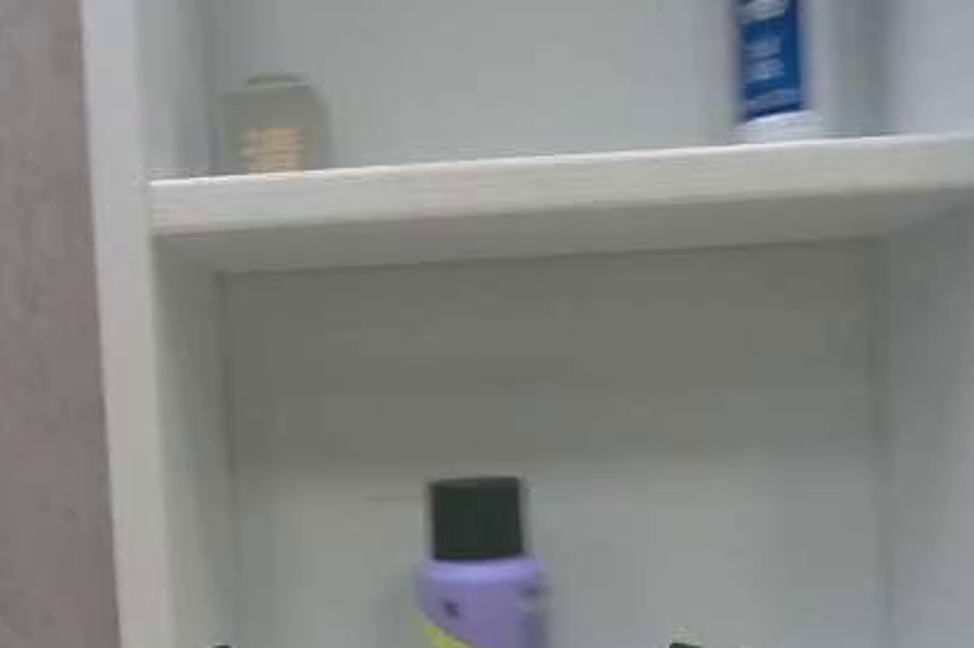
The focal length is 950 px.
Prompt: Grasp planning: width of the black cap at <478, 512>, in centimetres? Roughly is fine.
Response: It's about 3 centimetres across.

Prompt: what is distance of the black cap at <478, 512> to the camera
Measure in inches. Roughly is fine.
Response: Roughly 13 inches from the viewpoint.

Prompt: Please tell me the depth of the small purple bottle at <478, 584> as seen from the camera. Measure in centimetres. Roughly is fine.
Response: About 32 centimetres from the camera.

